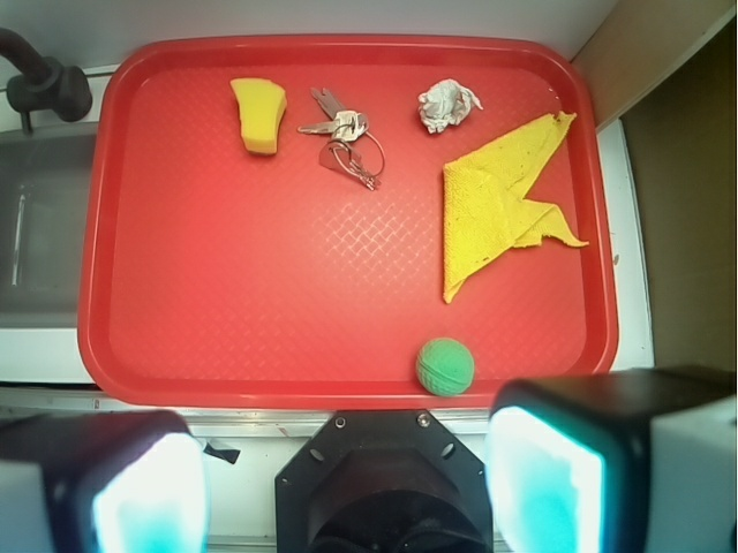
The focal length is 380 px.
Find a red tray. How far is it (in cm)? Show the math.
Position in the image: (232, 289)
Edges: (88, 222), (605, 222)
Apparent span = 605 - 88 = 517 px
Real span ~ 40.6 cm
Depth = focal length * real span / apparent span = 380 * 40.6 / 517 = 29.8 cm
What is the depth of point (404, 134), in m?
0.317
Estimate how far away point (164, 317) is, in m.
0.294
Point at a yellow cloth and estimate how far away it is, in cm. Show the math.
Position in the image: (496, 207)
Edges: (483, 145), (525, 246)
Apparent span = sqrt((525 - 483)**2 + (246 - 145)**2) = 109 px
Real span ~ 8.8 cm
Depth = focal length * real span / apparent span = 380 * 8.8 / 109 = 30.7 cm
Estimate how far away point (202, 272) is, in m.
0.300
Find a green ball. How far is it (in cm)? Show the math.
Position in the image: (446, 366)
Edges: (416, 367), (474, 367)
Apparent span = 474 - 416 = 58 px
Real span ~ 4.1 cm
Depth = focal length * real span / apparent span = 380 * 4.1 / 58 = 26.9 cm
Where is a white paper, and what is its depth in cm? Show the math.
Position in the image: (449, 104)
Edges: (422, 120), (468, 90)
Apparent span = sqrt((468 - 422)**2 + (120 - 90)**2) = 55 px
Real span ~ 4.4 cm
Depth = focal length * real span / apparent span = 380 * 4.4 / 55 = 30.4 cm
